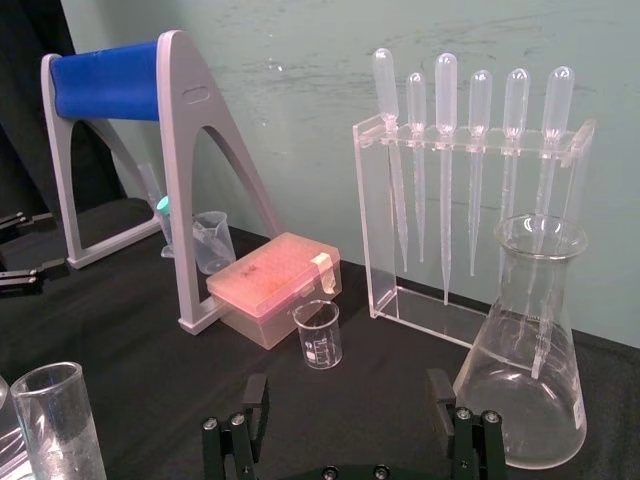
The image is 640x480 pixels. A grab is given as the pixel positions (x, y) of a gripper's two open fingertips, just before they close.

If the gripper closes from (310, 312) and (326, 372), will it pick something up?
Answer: Yes

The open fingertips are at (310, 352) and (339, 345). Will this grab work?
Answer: No

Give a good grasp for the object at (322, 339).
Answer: [[287, 346], [354, 332]]

